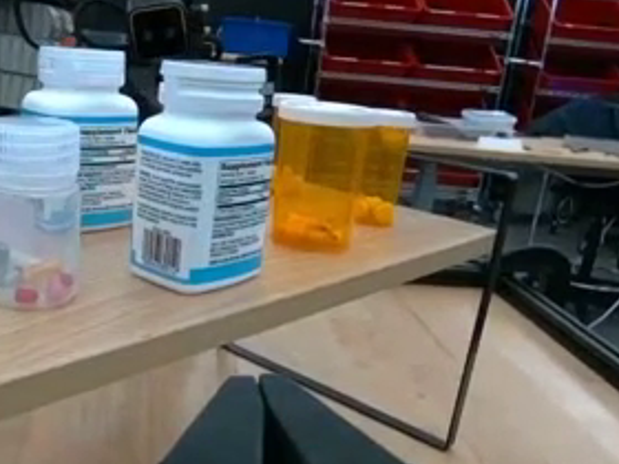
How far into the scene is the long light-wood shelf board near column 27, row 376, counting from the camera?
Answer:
The distance between the lens and the long light-wood shelf board near column 27, row 376 is 7.1 in.
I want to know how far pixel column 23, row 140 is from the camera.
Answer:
The camera depth at pixel column 23, row 140 is 8.1 in.
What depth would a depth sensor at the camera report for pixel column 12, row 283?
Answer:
The depth of pixel column 12, row 283 is 8.5 in.
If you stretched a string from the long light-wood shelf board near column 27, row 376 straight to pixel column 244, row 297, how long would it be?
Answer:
A straight line from the long light-wood shelf board near column 27, row 376 to pixel column 244, row 297 would be 3.9 in long.
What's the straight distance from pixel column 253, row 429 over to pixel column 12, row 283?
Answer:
The distance of pixel column 253, row 429 from pixel column 12, row 283 is about 6.3 in.
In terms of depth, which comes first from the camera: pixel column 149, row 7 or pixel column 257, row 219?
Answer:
Comparing pixel column 149, row 7 with pixel column 257, row 219, the nearer to the camera is pixel column 257, row 219.
